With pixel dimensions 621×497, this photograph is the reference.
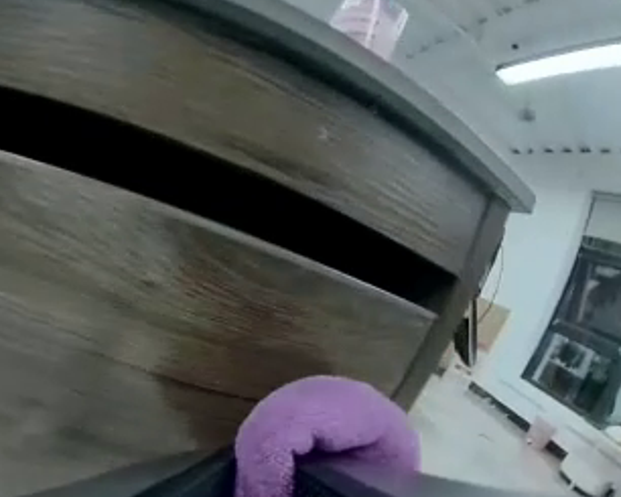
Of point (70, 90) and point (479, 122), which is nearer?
point (70, 90)

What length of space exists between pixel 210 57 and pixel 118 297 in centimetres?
9.8

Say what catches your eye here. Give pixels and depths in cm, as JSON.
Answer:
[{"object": "wood cabinet door", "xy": [43, 309], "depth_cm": 9.2}, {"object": "purple cloth", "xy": [315, 429], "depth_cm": 8.0}]

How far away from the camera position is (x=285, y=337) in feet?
0.44

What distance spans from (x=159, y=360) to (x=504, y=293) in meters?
4.05

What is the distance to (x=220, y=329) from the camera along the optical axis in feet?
0.40

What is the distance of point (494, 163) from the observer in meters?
0.15

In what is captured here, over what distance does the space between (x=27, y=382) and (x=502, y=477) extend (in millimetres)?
2170

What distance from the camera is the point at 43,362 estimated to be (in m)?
0.09

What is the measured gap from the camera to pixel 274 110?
114mm

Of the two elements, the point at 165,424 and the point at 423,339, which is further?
the point at 423,339

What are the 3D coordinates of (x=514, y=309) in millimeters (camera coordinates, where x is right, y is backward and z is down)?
(2322, -3223, 610)

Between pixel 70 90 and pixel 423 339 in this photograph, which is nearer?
pixel 70 90

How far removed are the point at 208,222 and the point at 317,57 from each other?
0.255 feet

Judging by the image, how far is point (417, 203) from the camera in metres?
0.15

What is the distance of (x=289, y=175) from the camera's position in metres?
0.12

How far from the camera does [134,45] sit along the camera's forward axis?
0.298ft

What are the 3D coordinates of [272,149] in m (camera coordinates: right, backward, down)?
(-0.013, -0.116, -0.038)
